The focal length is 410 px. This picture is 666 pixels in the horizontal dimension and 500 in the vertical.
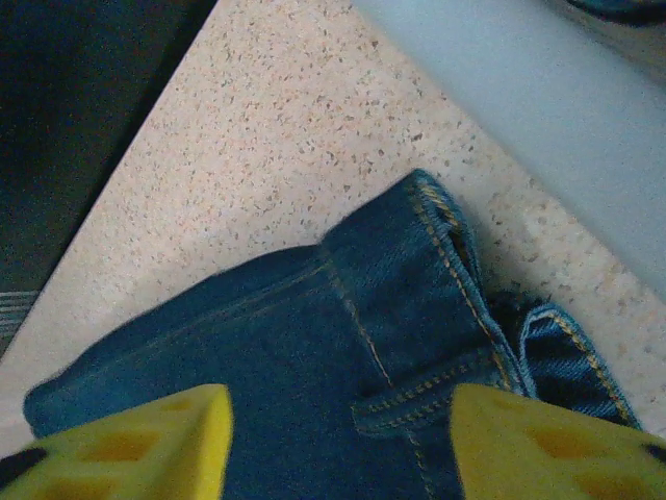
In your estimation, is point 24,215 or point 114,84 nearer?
point 114,84

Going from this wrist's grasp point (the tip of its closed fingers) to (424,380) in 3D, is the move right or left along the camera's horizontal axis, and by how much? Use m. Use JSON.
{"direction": "right", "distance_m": 0.030}

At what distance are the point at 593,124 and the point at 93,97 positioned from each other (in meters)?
0.301

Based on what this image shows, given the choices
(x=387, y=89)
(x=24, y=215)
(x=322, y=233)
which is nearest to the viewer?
(x=387, y=89)

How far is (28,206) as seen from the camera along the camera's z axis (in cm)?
34.4

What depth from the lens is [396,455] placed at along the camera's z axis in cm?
16.3

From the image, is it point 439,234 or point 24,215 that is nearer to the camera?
point 439,234

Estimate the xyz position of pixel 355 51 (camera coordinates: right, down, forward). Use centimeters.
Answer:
(1.0, -9.4, 18.7)

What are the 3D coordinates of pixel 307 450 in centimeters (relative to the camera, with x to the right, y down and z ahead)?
(-1.3, 9.4, 19.4)

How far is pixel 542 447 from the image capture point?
0.070 m

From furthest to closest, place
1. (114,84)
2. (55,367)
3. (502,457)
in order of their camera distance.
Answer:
(55,367) > (114,84) > (502,457)

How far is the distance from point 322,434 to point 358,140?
137 millimetres

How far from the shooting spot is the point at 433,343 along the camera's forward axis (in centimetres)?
14.1

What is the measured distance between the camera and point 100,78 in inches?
10.69

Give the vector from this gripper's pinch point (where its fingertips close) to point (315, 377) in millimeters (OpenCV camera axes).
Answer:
(-10, 22, 93)

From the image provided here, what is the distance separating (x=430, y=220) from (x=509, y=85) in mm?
58

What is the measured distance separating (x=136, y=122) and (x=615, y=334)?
33.2 centimetres

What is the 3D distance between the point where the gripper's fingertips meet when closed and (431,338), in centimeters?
5.8

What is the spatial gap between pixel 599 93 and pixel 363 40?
10.1 centimetres

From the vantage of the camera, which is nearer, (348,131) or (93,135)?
(348,131)

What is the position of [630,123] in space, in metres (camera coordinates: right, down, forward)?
(0.091, -0.040, 0.125)

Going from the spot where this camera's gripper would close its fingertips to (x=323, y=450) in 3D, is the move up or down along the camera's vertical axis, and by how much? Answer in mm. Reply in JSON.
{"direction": "down", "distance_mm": 56}

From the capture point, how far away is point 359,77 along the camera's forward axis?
0.186m

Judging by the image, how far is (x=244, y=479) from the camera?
8.72 inches

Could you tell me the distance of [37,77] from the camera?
0.833 feet

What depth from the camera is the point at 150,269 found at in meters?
0.308

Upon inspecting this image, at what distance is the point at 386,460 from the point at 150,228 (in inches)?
9.32
